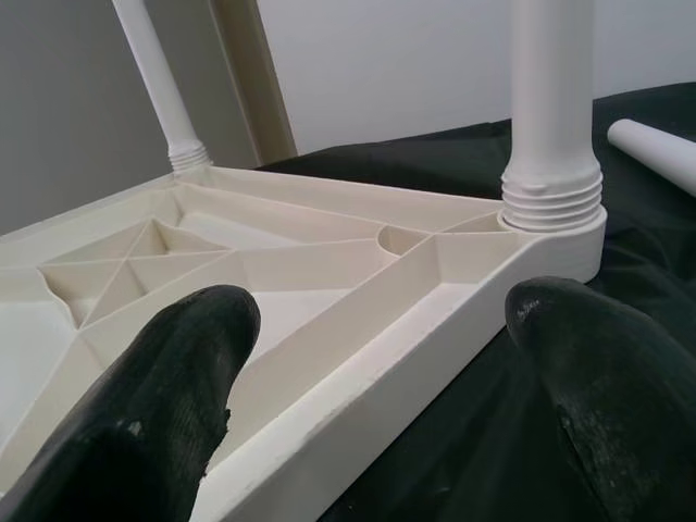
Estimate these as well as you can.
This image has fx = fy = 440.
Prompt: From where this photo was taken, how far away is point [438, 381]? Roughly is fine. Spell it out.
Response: One hundred fifty-six millimetres

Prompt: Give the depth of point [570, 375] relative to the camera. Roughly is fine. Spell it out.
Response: Seventy-seven millimetres

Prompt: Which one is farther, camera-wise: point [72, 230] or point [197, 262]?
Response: Point [72, 230]

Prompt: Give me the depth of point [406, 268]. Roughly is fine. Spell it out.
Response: One hundred ninety-eight millimetres

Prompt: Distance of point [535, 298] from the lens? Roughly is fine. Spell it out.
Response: Ninety millimetres

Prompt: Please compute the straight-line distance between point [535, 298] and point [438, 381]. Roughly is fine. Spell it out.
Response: Seventy-six millimetres

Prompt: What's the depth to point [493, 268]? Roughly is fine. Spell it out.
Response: One hundred ninety-nine millimetres

